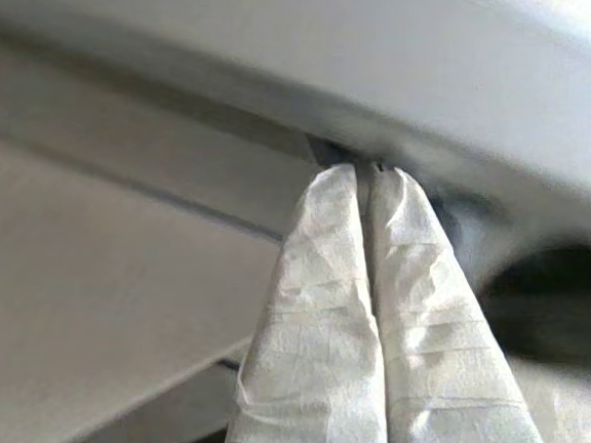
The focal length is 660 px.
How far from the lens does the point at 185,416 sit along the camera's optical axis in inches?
14.67

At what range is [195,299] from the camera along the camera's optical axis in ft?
1.245

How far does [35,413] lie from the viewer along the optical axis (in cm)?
36.4

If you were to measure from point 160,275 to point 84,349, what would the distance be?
2.31 inches

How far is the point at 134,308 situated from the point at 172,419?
0.218ft

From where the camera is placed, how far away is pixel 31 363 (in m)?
0.367

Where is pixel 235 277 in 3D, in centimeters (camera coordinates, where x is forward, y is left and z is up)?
(38.3, 3.5, -3.2)

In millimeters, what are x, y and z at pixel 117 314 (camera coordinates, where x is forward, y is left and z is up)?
(375, 101, -53)

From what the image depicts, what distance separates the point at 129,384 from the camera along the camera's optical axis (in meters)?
0.370

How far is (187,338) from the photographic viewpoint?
0.376m

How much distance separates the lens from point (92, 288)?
0.375 metres

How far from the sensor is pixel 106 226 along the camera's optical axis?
0.380 metres

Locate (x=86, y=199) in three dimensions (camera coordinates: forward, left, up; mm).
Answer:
(381, 120, 13)

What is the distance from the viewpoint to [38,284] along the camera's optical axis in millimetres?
373
